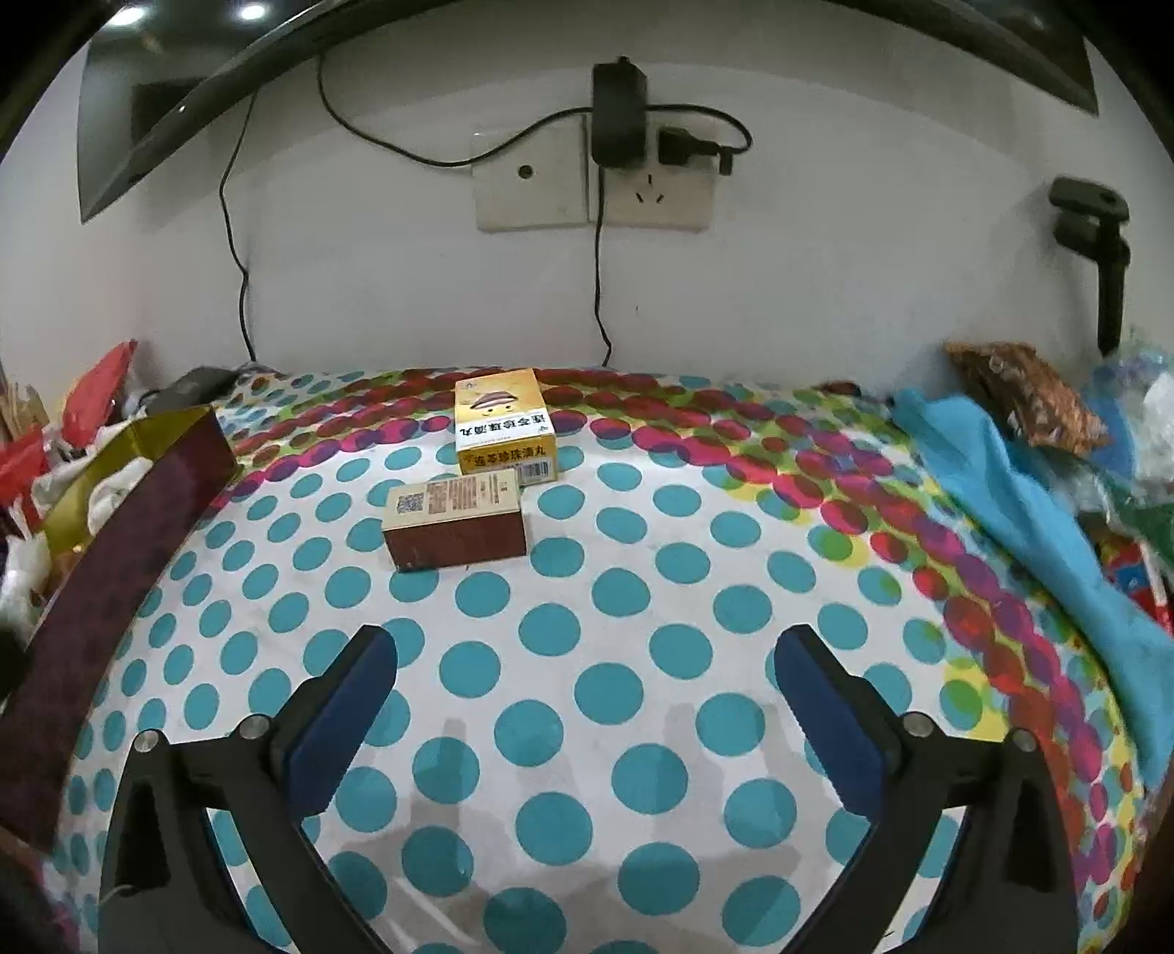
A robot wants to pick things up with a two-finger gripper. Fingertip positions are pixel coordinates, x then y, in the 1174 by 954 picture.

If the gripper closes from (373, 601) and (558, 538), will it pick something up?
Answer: No

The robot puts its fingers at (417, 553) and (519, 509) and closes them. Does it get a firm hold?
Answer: No

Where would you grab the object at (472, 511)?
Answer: [[374, 573], [543, 500]]

